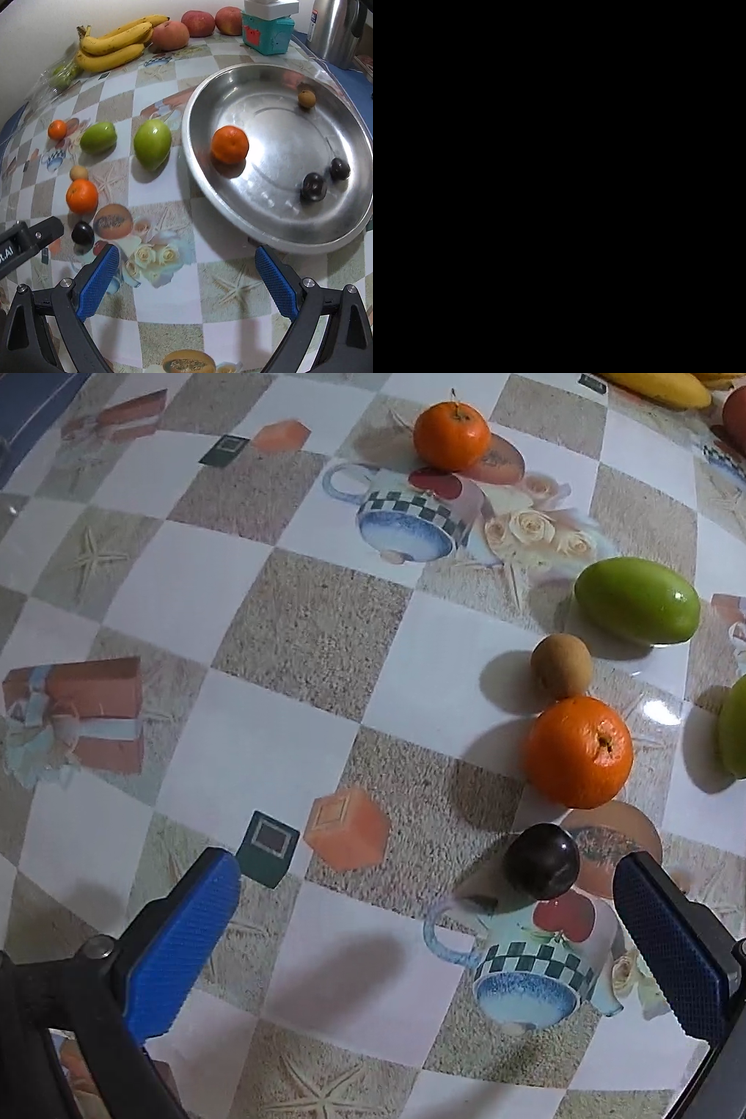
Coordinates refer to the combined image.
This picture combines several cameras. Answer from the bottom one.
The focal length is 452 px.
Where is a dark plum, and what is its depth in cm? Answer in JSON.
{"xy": [540, 860], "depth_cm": 14.5}
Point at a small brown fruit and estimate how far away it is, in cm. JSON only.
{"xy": [558, 665], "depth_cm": 16.0}
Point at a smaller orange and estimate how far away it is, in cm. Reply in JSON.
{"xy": [452, 434], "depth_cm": 17.8}
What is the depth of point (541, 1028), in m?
0.147
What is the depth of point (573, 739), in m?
0.143
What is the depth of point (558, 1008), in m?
0.150
